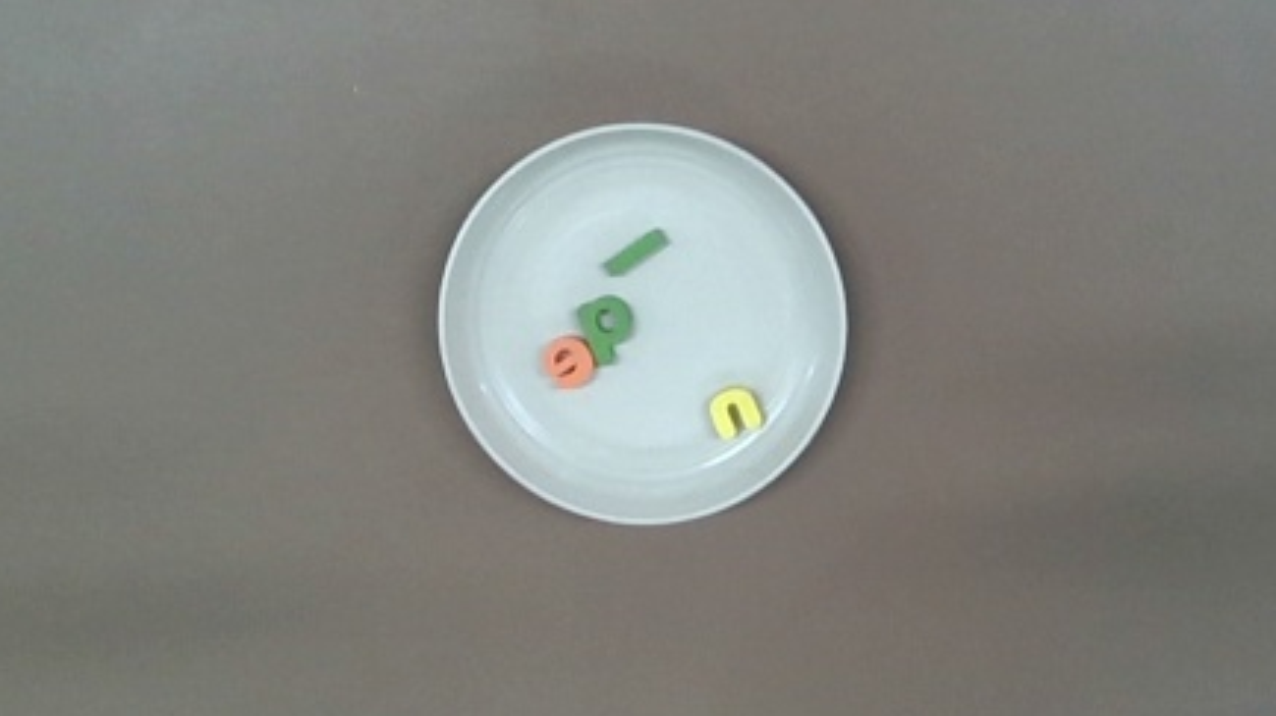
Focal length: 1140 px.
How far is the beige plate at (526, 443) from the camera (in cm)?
55.5
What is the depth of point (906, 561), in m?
0.607
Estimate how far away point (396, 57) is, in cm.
55.2
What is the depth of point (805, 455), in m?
0.594
